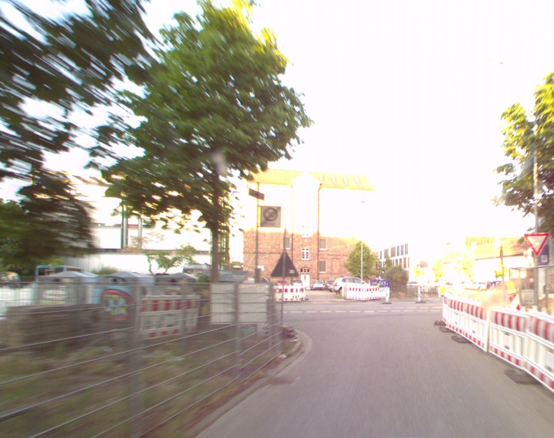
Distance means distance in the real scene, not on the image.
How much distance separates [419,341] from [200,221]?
6221 millimetres

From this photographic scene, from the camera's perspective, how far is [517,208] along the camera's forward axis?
45.7 feet

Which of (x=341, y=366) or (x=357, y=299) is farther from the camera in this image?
(x=357, y=299)

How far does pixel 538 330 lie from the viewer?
17.8ft

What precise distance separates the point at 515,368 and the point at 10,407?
7.30 meters

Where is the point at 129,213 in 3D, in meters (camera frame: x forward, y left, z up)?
(11.33, 3.28, 0.04)

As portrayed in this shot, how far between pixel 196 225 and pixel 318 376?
5.81m

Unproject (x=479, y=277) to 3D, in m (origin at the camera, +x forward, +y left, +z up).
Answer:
(71.79, -37.07, -10.14)

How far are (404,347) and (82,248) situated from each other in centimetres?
700

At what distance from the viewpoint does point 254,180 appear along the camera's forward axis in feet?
38.7

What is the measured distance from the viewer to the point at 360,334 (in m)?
12.3

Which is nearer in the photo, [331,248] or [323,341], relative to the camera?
[323,341]

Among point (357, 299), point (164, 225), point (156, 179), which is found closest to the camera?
point (156, 179)

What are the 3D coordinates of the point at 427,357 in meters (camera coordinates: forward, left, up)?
(8.15, -3.10, -2.82)

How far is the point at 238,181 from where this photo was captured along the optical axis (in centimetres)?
1130

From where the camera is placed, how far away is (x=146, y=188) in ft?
30.6

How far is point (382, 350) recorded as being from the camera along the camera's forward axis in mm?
9374

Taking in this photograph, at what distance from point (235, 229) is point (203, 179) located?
52.3 inches

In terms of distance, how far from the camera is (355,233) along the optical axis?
73121mm

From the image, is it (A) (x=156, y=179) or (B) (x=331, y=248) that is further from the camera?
(B) (x=331, y=248)

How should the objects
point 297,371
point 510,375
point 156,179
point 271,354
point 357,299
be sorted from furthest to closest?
point 357,299, point 156,179, point 271,354, point 297,371, point 510,375

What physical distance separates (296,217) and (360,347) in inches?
2476

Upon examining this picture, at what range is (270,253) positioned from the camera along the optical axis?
237 feet
